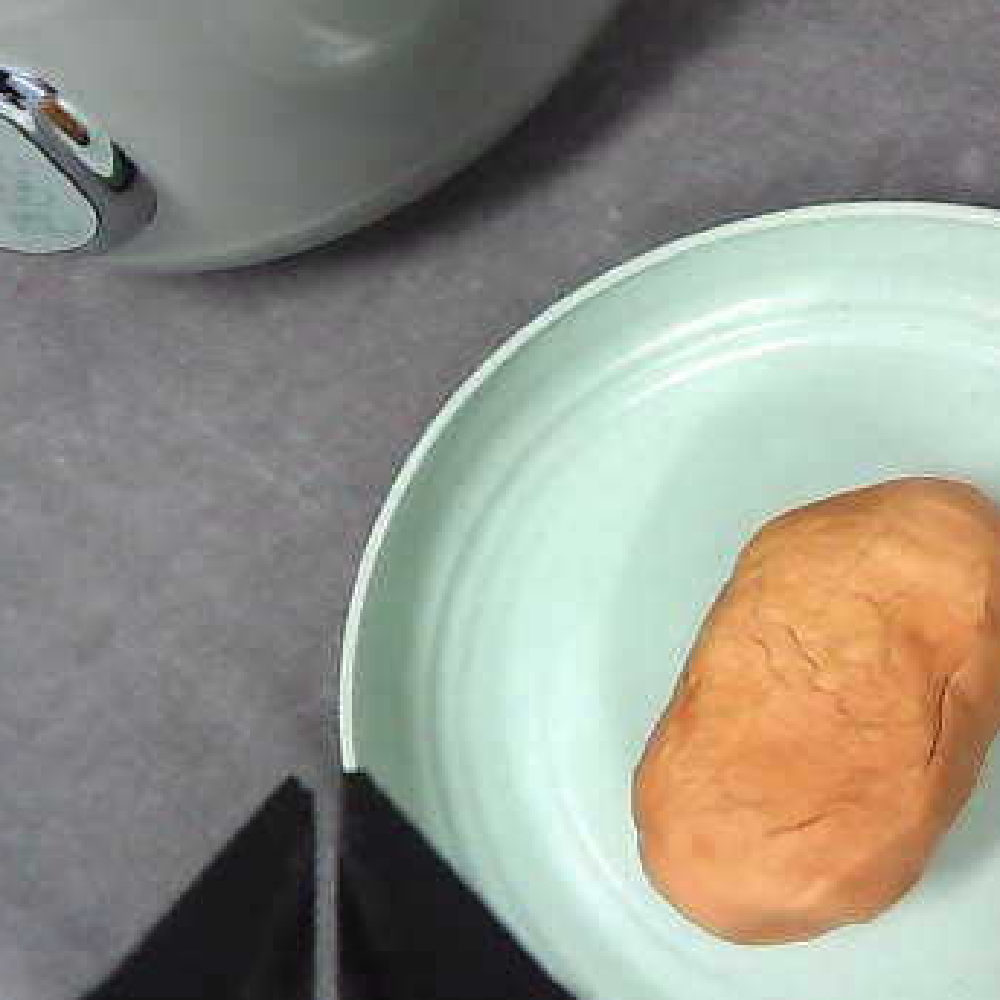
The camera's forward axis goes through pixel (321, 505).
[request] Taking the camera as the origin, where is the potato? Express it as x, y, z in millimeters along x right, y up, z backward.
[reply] (92, -23, -222)
